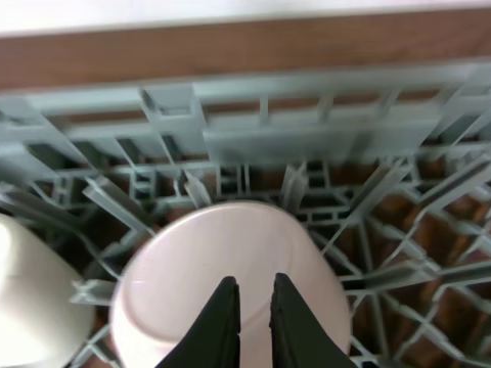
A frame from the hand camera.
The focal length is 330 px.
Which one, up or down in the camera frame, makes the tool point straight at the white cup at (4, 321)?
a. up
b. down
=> b
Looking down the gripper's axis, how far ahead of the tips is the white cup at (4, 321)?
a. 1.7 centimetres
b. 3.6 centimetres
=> b
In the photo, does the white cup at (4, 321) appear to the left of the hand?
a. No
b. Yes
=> b
